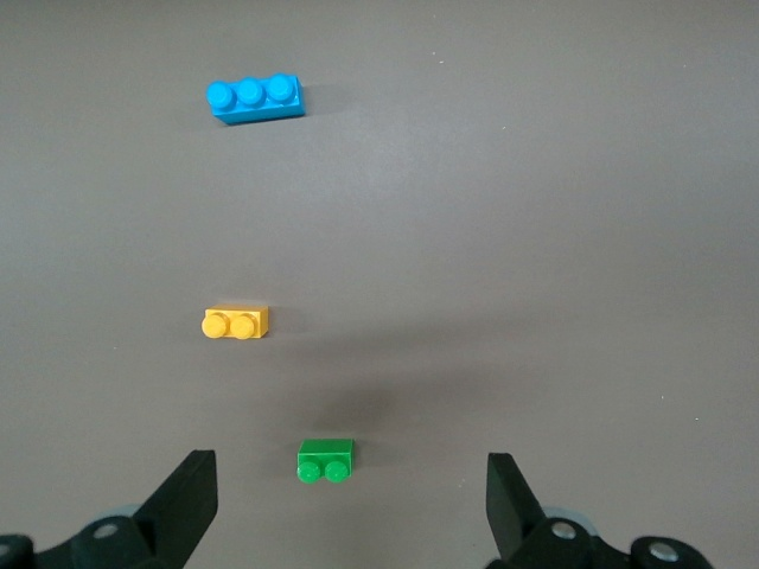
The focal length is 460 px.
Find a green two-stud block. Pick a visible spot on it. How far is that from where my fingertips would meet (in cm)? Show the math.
Where the fingertips would meet: pixel (354, 463), depth ≈ 16.4 cm
Green two-stud block: pixel (323, 456), depth ≈ 53.6 cm
Ahead = object depth − fingertip depth = 53.6 − 16.4 = 37.2 cm
Right of the fingertips ≈ -6.0 cm
Down from the fingertips ≈ 13.4 cm
Total distance = √(ahead² + right² + down²) = √(37.2² + (-6.0)² + 13.4²) = 40.0 cm
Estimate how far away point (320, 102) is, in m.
0.517
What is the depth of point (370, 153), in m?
0.526
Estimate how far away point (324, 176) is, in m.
0.529
